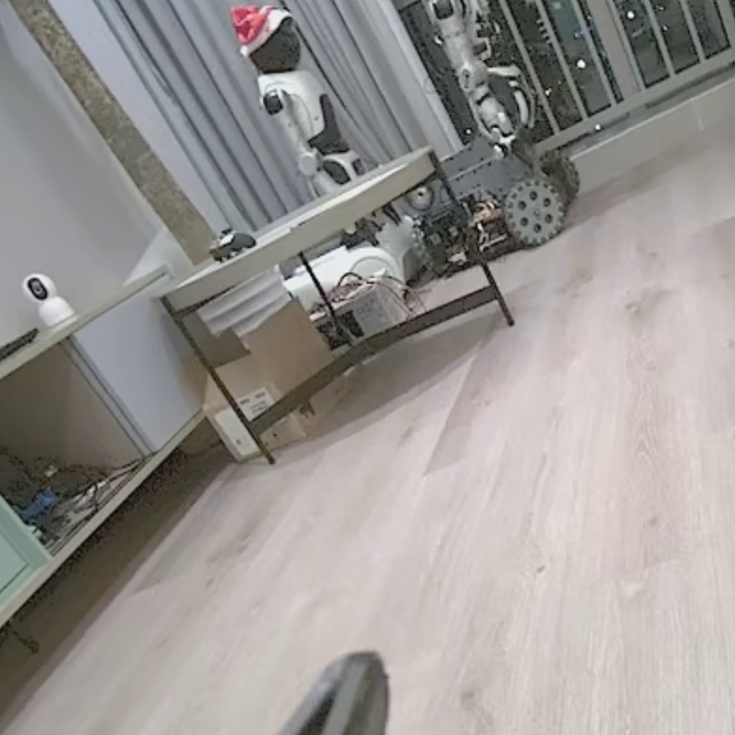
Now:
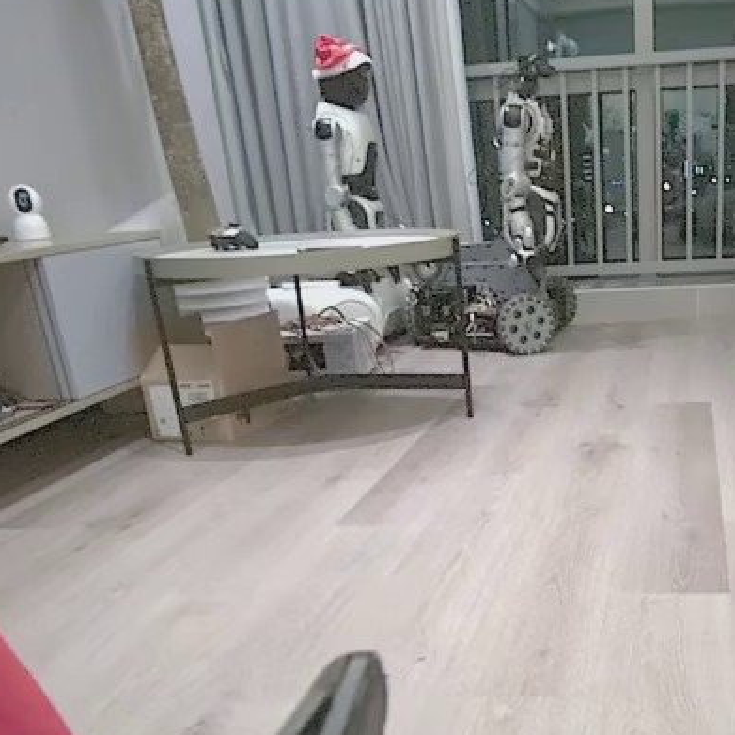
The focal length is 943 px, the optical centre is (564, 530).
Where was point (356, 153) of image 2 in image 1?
[311, 112]
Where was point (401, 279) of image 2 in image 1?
[400, 218]
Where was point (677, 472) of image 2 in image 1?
[731, 296]
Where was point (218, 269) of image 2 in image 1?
[229, 278]
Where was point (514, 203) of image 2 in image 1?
[478, 94]
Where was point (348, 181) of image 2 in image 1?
[315, 143]
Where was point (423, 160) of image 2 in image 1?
[377, 90]
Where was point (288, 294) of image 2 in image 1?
[303, 277]
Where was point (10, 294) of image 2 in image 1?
[60, 378]
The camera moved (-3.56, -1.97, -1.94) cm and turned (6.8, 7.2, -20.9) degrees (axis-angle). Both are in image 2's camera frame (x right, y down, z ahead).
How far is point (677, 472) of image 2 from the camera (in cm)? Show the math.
In image 1: (731, 296)
Lens distortion: small
Without the rotation = (731, 296) rotated by (-6.8, -7.2, 20.9) degrees = (661, 464)
Parallax in x = 661 − 677 = -16 px
Pixels from centre = 661 − 564 = 97 px
Depth = (focal length × move right − pixels from centre × move ahead) ÷ parallax = (943 × (-3.56) − 97 × (-1.94)) ÷ (-16) = (-3357.08 − (-188.18)) ÷ (-16) = -3168.9 ÷ (-16) = 198.1 cm
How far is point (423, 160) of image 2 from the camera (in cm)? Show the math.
In image 1: (377, 90)
Lens distortion: small
Without the rotation = (377, 90) rotated by (-6.8, -7.2, 20.9) degrees = (413, 153)
Parallax in x = 413 − 423 = -10 px
Pixels from centre = 413 − 564 = -151 px
Depth = (focal length × move right − pixels from centre × move ahead) ÷ parallax = (943 × (-3.56) − (-151) × (-1.94)) ÷ (-10) = (-3357.08 − 292.94) ÷ (-10) = -3650.02 ÷ (-10) = 365.0 cm
